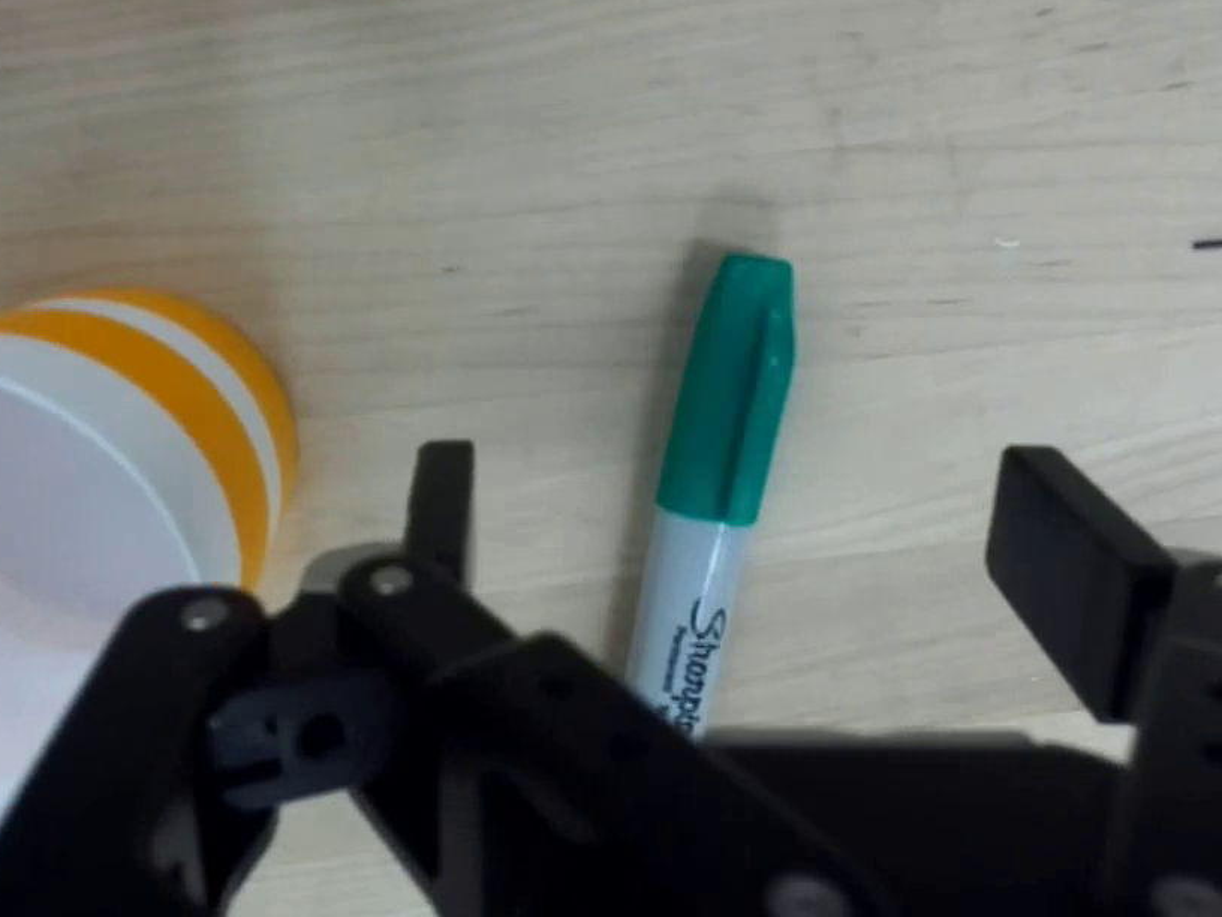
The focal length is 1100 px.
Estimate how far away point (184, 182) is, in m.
0.21
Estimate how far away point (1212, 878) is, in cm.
7.2
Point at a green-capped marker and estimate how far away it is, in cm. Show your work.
Location: (731, 397)
Edge pixels: (660, 479), (760, 503)
Span in the image = √((760 − 660)² + (503 − 479)²) = 103 px
True span ≈ 2.0 cm
Depth = focal length × true span / span in the image = 1100 × 2.0 / 103 = 21.4 cm
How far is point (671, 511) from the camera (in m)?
0.22
